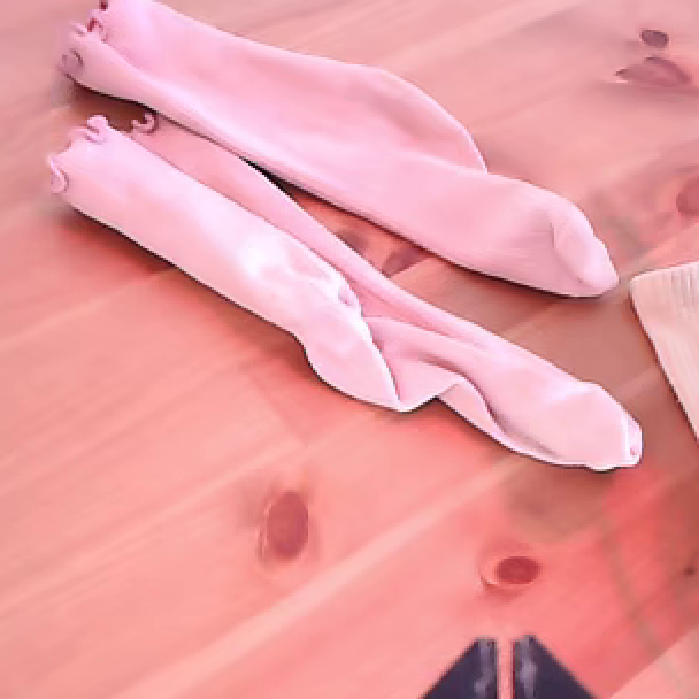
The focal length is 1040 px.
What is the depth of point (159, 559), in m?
0.352
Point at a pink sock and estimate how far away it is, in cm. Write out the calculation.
Pixel: (228, 226)
Endpoints: (74, 137), (594, 468)
Size in pixels = √((594 − 74)² + (468 − 137)²) = 616 px
Actual size ≈ 23.4 cm
Distance = focal length × actual size ÷ size in pixels = 1040 × 23.4 ÷ 616 = 39.5 cm
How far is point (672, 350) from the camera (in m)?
0.425
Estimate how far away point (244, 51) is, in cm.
45.7
